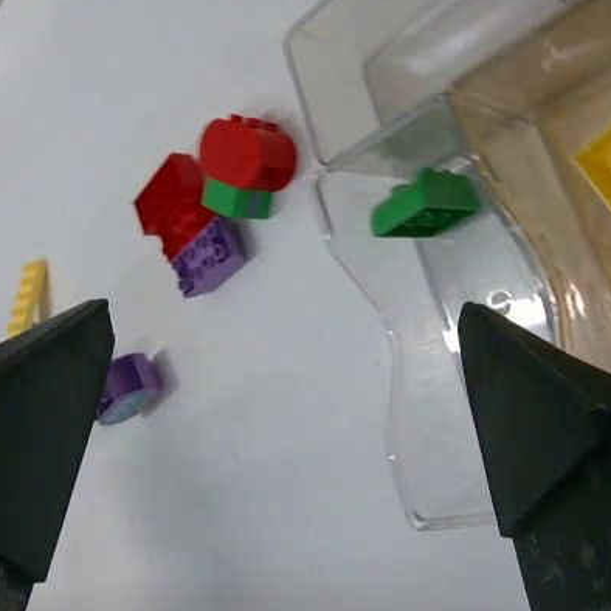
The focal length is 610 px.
Q: If the green lego located at (228, 202) were removed, would the number of items to the right of the gripper, from the camera's view, go down?
A: no
Q: To blur out the purple lego located at (211, 258) for privacy, which half of the image can stay sharp, right or left?
A: right
